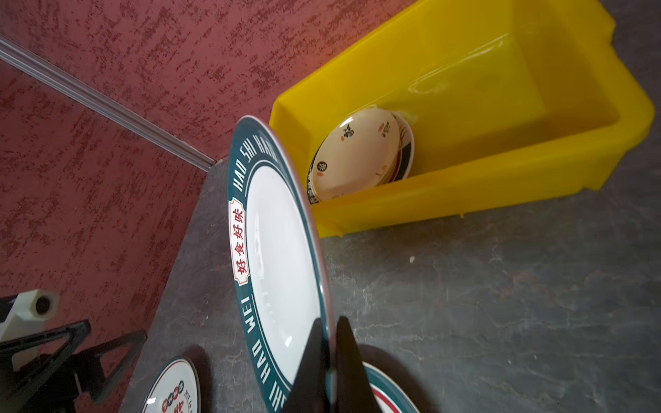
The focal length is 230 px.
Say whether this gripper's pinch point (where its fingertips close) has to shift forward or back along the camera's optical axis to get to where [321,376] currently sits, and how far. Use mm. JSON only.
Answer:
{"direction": "back", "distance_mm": 27}

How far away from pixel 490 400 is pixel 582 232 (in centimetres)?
15.2

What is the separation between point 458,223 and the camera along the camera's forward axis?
25.5 centimetres

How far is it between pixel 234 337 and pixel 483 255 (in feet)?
1.283

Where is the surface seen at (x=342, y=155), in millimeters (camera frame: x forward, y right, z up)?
(381, 27, 72)

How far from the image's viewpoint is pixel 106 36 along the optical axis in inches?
17.25

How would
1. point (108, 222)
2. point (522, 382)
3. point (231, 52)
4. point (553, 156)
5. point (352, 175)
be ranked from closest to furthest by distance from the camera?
point (553, 156), point (522, 382), point (352, 175), point (231, 52), point (108, 222)

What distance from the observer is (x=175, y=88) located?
534mm

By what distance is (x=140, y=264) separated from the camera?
0.635 metres

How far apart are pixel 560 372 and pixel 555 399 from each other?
0.059ft

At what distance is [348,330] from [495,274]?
203 millimetres

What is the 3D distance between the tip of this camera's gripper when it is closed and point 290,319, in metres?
0.064

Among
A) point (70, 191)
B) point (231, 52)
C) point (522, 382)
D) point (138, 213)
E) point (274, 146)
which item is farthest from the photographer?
point (138, 213)

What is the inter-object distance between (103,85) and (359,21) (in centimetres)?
62.9

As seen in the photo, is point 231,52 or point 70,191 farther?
point 70,191

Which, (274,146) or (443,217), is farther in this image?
(443,217)

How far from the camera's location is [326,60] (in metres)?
0.415

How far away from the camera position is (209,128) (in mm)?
647

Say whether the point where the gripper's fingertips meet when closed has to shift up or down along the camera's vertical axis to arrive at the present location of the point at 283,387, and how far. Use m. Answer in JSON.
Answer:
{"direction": "down", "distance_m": 0.062}

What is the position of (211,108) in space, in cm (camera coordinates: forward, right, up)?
(57.2, -28.3, 21.7)

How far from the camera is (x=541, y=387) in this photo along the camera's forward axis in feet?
0.580

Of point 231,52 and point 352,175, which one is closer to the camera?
point 352,175

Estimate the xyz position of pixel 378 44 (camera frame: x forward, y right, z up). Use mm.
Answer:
(319, 72, 203)

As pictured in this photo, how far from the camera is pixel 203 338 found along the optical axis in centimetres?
44.6

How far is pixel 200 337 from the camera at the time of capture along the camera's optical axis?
0.452 m

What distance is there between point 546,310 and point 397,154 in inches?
7.86

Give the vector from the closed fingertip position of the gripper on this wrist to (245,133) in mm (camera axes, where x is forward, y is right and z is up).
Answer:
(56, -53, 93)
